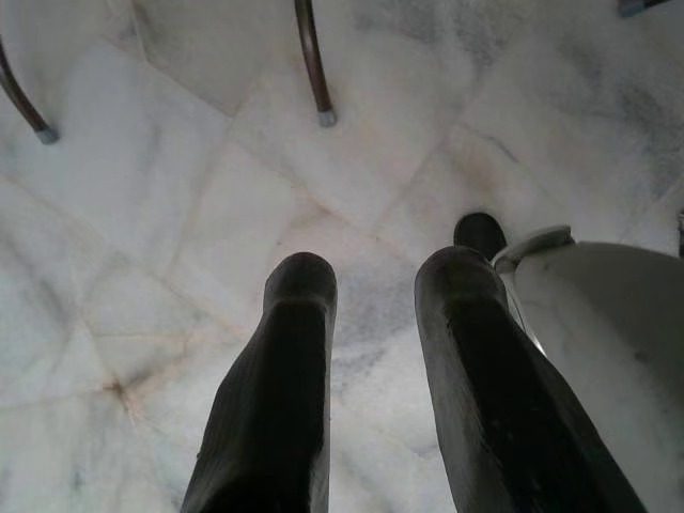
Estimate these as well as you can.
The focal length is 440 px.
From where the picture was taken, the spot at (263, 235) is about 63 cm away.
The camera sees the white marble floor at pixel (160, 214) at a depth of 65 cm.
The distance separating the spot at (358, 322) and the spot at (96, 281) is roughly 42 cm.
The vector from the white marble floor at pixel (160, 214) to the spot at (107, 491) has a length of 49 cm.
From the lens, the spot at (187, 238) is about 65 cm away.
